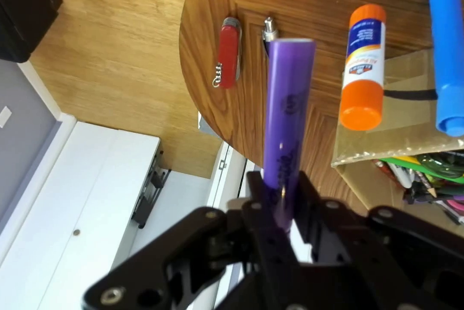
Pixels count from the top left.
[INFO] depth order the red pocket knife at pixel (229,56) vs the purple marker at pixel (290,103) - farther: red pocket knife
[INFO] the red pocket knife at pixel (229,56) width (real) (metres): 0.022
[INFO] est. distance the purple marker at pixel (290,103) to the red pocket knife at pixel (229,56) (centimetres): 21.2
